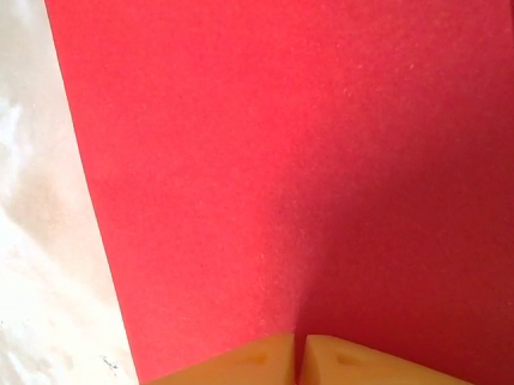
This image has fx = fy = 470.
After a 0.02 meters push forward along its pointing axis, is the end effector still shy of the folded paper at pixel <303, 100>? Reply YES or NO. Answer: NO
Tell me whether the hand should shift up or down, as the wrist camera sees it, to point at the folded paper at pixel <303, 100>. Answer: up
